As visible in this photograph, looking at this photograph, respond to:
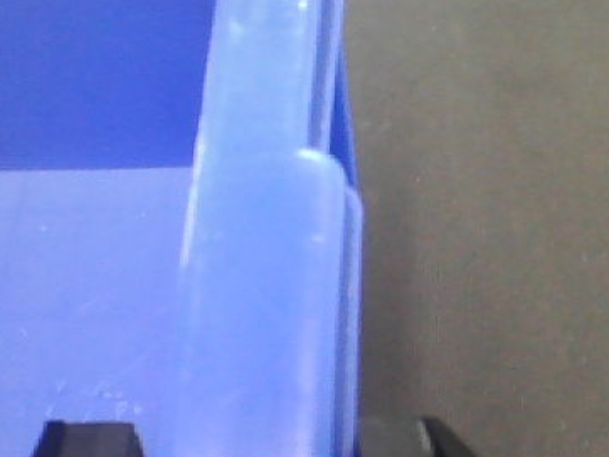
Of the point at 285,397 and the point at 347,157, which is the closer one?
the point at 285,397

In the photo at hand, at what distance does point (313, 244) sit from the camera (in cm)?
10.4

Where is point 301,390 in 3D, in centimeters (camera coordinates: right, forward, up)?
(0.0, 9.6, -1.9)

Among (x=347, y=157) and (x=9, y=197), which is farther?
(x=9, y=197)

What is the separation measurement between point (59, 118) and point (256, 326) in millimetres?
218

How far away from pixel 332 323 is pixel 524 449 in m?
0.453

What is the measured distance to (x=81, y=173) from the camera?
0.327 metres

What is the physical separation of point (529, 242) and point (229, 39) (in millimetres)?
529

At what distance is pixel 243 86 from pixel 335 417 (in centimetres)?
4.7

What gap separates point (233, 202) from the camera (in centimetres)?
10.6

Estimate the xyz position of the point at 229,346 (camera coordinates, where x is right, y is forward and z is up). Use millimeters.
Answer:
(-9, 98, -14)

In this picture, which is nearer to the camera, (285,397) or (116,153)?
(285,397)

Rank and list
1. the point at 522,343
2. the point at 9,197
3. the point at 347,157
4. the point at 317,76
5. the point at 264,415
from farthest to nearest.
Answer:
the point at 522,343 > the point at 9,197 > the point at 347,157 > the point at 317,76 > the point at 264,415

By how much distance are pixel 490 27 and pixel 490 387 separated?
14.35 inches

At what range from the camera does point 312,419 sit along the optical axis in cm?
9.5

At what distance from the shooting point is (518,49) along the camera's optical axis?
75.3 centimetres

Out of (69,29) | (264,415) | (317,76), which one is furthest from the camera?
(69,29)

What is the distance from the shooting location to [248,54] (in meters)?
0.118

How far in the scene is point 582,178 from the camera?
0.656 m

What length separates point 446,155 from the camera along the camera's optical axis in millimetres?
670

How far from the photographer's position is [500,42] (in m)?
0.759

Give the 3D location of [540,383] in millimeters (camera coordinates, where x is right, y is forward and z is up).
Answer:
(149, 545, -100)
